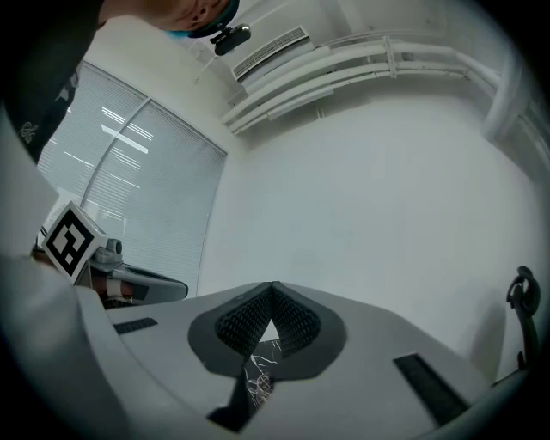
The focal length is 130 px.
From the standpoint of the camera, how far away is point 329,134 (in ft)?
3.42

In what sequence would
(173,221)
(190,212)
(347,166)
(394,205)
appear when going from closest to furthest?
(394,205)
(347,166)
(173,221)
(190,212)

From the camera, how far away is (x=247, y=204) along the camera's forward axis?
134.1 cm

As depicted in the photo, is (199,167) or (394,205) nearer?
(394,205)

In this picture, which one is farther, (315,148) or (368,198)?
(315,148)

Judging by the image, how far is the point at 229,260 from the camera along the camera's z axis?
1.19 meters

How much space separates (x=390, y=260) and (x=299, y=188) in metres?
0.82

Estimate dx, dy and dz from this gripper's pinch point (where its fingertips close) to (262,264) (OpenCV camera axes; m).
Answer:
(-0.093, 0.319, 0.908)

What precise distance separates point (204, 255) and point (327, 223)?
1143 mm

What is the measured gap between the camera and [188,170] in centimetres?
110.5

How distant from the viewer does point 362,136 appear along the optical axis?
86.4cm

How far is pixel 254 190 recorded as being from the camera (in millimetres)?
1343

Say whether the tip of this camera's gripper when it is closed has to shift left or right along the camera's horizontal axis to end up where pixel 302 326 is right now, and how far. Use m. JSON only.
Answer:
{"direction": "right", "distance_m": 0.023}

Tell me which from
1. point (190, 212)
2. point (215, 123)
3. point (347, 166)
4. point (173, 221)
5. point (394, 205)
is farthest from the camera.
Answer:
point (215, 123)

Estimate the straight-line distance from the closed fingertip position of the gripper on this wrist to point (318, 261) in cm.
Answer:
80.1

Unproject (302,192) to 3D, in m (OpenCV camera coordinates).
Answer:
(0.220, -0.206, 1.028)

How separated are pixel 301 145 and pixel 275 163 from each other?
321 mm

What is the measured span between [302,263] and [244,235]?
2.006 feet

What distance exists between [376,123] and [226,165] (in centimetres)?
160.2

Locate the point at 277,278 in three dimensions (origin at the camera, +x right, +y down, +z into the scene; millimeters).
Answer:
(17, 446, 918)

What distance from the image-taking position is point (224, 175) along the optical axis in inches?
55.30

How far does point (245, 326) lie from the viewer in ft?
0.21

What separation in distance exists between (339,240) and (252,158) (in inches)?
54.48

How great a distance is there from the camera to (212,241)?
122.9cm

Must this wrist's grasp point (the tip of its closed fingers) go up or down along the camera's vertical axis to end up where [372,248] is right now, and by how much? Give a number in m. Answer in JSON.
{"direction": "down", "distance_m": 0.131}

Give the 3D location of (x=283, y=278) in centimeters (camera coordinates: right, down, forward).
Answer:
(6.0, 44.2, 89.6)

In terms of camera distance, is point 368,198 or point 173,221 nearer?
point 368,198
